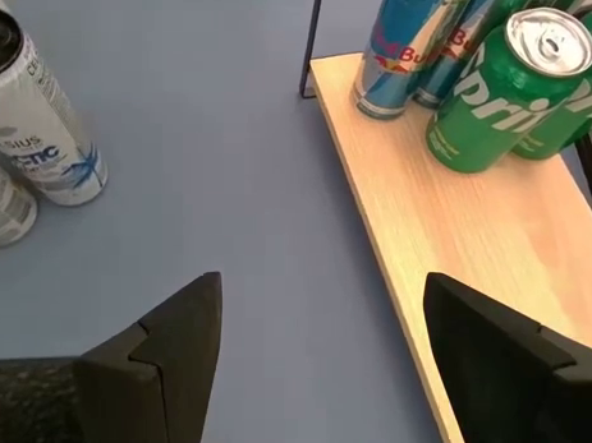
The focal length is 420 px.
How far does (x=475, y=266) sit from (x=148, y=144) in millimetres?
299

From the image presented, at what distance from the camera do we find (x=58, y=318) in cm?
31.0

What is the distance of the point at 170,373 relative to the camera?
6.6cm

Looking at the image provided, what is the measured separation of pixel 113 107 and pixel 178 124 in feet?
0.21

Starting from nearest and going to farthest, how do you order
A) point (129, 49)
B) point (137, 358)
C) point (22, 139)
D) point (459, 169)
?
1. point (137, 358)
2. point (22, 139)
3. point (459, 169)
4. point (129, 49)

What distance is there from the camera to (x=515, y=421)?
71mm

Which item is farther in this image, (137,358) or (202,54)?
(202,54)

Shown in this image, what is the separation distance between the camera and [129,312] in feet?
1.04

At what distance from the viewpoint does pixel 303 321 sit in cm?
33.3

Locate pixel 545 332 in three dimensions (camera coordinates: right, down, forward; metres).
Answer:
(0.045, 0.020, 0.075)

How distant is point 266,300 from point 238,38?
0.937 feet

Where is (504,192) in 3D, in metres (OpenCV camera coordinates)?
(0.176, -0.025, 0.353)

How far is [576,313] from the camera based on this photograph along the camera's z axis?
0.32m

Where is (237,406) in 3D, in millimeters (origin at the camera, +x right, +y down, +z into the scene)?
(-43, 135, 301)

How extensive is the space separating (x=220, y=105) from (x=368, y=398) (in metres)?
0.29

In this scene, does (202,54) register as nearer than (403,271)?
No

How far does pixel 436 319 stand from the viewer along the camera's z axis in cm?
9.7

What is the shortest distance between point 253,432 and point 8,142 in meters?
0.25

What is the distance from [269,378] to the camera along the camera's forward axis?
1.023 feet

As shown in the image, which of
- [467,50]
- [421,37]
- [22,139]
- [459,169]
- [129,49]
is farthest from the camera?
[129,49]

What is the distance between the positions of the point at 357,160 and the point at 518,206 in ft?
0.46

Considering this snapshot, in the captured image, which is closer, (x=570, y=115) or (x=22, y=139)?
(x=22, y=139)

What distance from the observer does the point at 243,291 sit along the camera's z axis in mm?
336
